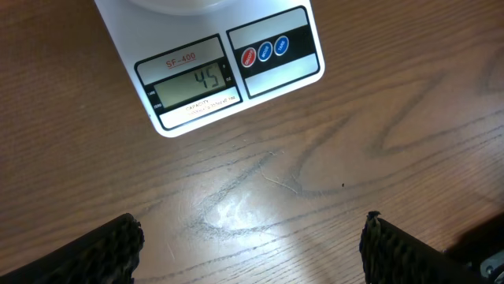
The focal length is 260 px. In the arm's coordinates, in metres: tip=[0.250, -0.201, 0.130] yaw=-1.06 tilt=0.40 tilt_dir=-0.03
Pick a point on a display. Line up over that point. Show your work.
Display: pixel (201, 81)
Spot straight below the gripper: (219, 162)
Error right in the image ≈ -0.015 m
Error up in the image ≈ 0.068 m
Image right, in the arm's axes = (cos(yaw), sin(yaw)) = (cos(-1.06), sin(-1.06)) = (0.489, -0.872)
Image up, in the arm's axes = (-sin(yaw), cos(yaw)) = (0.872, 0.489)
Move = error right × image right + error up × image up = -0.015 × (0.489, -0.872) + 0.068 × (0.872, 0.489) = (0.052, 0.046) m
Goal = tip + move = (0.250, -0.201) + (0.052, 0.046) = (0.302, -0.155) m
Distance to move = √(0.052² + 0.046²) = 0.069 m
Lined up already (within 0.02 m)? 0.069 ≥ 0.02, so no
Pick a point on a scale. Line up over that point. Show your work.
Scale: pixel (213, 61)
Spot straight below the gripper: (219, 162)
Error right in the image ≈ -0.006 m
Error up in the image ≈ 0.083 m
Image right, in the arm's axes = (cos(yaw), sin(yaw)) = (cos(-1.06), sin(-1.06)) = (0.489, -0.872)
Image up, in the arm's axes = (-sin(yaw), cos(yaw)) = (0.872, 0.489)
Move = error right × image right + error up × image up = -0.006 × (0.489, -0.872) + 0.083 × (0.872, 0.489) = (0.069, 0.046) m
Goal = tip + move = (0.250, -0.201) + (0.069, 0.046) = (0.319, -0.155) m
Distance to move = √(0.069² + 0.046²) = 0.083 m
Lined up already (within 0.02 m)? 0.083 ≥ 0.02, so no
